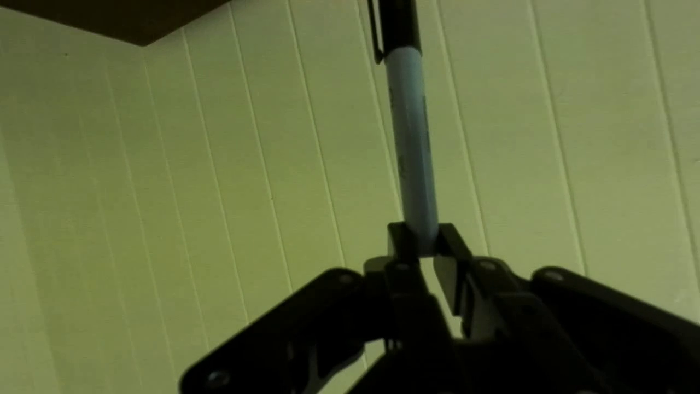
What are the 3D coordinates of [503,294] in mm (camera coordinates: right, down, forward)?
(40, 25, 106)

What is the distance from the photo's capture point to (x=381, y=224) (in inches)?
18.43

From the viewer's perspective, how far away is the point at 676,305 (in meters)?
0.362

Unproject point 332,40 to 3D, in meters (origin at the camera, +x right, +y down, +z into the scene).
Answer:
(-0.023, -0.183, 0.464)

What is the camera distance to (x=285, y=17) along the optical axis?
485 mm

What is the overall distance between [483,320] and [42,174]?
85.2 cm

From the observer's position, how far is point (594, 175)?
1.226 ft

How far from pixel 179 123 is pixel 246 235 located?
0.190m

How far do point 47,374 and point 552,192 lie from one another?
37.05 inches

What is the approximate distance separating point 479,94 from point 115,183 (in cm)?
56.9

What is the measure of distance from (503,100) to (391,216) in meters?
0.170

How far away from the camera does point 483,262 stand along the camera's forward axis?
0.129 metres

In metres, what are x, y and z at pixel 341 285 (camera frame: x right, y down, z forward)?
(-0.003, 0.025, 0.115)

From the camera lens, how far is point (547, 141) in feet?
1.267

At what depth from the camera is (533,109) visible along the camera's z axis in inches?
15.30

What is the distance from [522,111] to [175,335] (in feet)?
1.934

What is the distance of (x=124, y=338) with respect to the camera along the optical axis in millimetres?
684

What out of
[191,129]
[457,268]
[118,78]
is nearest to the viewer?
[457,268]

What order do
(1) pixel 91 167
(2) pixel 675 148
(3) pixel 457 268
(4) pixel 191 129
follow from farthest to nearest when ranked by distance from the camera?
(1) pixel 91 167, (4) pixel 191 129, (2) pixel 675 148, (3) pixel 457 268

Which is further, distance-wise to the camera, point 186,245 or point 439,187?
point 186,245

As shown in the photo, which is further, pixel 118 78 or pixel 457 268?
pixel 118 78

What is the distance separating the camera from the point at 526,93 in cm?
38.9
